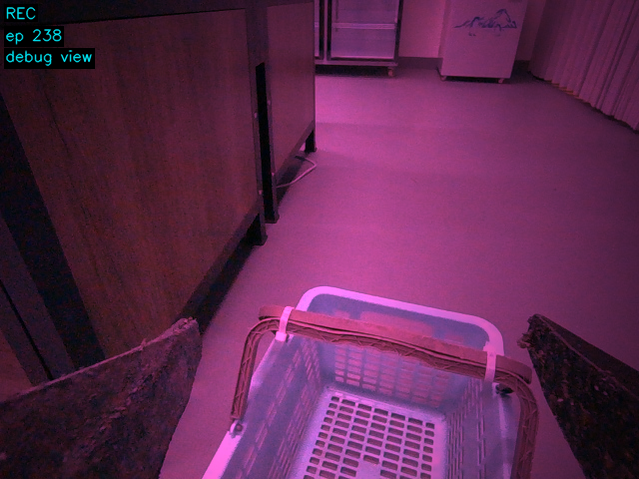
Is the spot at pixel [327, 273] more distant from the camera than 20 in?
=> yes
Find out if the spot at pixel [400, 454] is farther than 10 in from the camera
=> yes
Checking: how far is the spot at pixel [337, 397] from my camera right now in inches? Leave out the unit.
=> 25.3
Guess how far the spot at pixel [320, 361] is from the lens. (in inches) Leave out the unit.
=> 24.7
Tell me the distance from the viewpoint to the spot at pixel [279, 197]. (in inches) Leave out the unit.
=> 48.2
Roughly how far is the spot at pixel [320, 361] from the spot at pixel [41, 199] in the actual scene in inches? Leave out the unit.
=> 17.0
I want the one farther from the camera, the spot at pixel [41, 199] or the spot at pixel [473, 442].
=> spot at pixel [473, 442]
